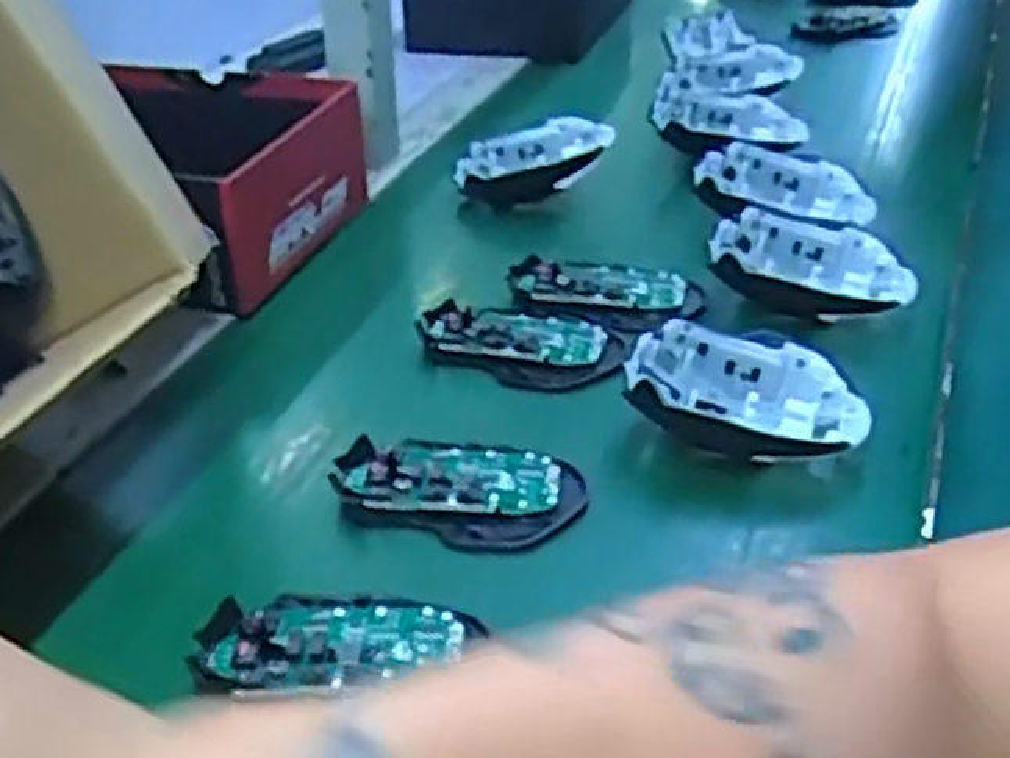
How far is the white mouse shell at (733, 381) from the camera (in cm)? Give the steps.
Endpoints: (624, 372), (872, 421)
Actual span ≈ 12.5 cm
Span in the image = sqrt((872 - 624)^2 + (421 - 372)^2) = 253 px
Focal length ≈ 1180 px
Depth = focal length * actual span / span in the image = 1180 * 12.5 / 253 = 58.3 cm
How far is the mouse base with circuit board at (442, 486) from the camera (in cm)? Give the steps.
Endpoints: (330, 484), (588, 506)
Actual span ≈ 12.3 cm
Span in the image = sqrt((588 - 330)^2 + (506 - 484)^2) = 259 px
Depth = focal length * actual span / span in the image = 1180 * 12.3 / 259 = 56.0 cm
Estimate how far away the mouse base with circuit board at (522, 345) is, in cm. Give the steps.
Endpoints: (416, 327), (624, 361)
Actual span ≈ 12.0 cm
Span in the image = sqrt((624 - 416)^2 + (361 - 327)^2) = 211 px
Depth = focal length * actual span / span in the image = 1180 * 12.0 / 211 = 67.1 cm
